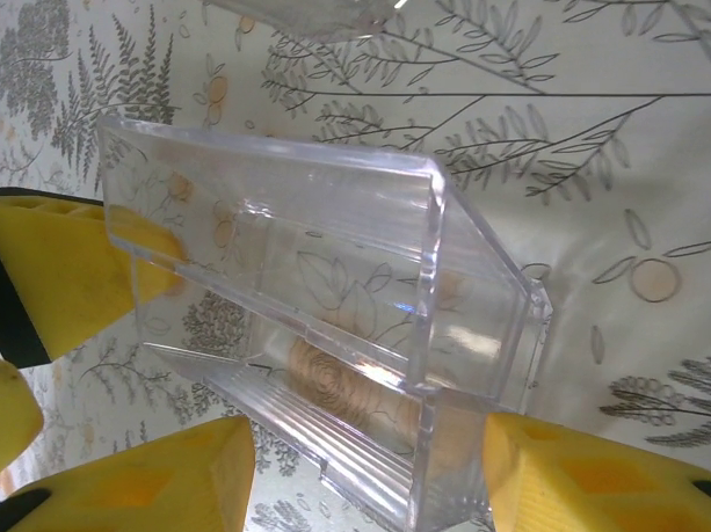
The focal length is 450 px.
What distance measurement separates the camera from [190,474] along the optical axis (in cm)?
6.7

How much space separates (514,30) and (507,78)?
0.46 inches

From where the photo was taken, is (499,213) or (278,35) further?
(278,35)

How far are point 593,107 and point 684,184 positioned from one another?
2.6cm

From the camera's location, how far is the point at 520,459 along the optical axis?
0.072 m

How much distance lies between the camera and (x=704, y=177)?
0.293 feet

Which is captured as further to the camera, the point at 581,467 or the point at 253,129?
the point at 253,129

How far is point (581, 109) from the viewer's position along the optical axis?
103 mm

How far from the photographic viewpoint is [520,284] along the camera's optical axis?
106 mm

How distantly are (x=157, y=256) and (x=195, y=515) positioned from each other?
9.1cm

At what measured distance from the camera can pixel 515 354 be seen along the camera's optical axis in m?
0.112

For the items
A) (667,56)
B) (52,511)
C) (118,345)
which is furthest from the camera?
(118,345)

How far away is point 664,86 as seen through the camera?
0.305 feet

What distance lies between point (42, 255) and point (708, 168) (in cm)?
17.9

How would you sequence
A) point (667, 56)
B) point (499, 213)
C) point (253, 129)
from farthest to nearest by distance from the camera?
1. point (253, 129)
2. point (499, 213)
3. point (667, 56)

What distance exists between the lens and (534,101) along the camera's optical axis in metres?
0.110

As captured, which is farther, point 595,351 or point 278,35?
point 278,35

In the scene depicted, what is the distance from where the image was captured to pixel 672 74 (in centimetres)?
9.2

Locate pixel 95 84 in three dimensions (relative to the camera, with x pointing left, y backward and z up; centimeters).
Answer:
(15.3, -26.5, 10.7)

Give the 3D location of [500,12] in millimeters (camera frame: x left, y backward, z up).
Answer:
(-37, -115, 65)

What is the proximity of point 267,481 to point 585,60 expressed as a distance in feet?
0.567

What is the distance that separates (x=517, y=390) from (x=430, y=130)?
2.91 inches

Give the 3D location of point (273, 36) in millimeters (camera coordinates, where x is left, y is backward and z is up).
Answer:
(31, -169, 86)
